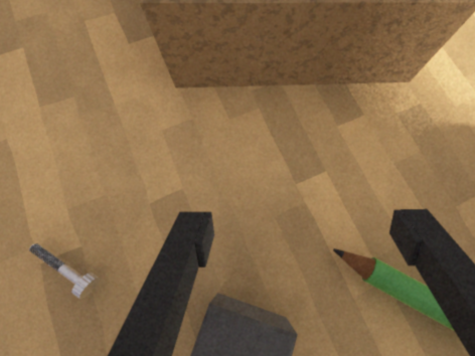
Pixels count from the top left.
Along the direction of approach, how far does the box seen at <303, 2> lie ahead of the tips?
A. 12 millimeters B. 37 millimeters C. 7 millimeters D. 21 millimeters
B
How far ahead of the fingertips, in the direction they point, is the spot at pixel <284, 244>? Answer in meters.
0.018 meters
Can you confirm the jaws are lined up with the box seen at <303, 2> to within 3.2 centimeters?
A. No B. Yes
A
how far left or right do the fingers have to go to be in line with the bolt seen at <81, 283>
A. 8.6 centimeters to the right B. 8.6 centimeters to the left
B
